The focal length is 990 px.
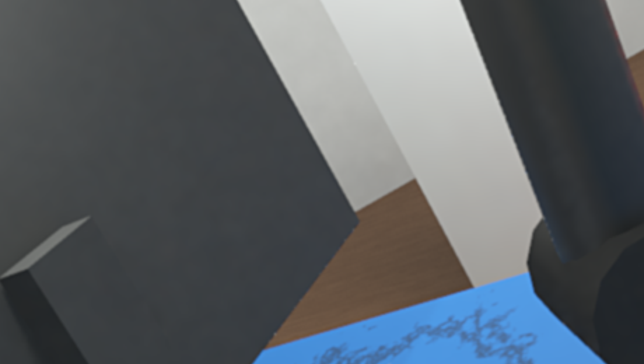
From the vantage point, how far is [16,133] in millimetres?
552

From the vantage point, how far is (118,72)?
2.072 feet

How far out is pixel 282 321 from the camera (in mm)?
695

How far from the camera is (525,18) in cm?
47.4

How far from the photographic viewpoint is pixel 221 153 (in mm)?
693
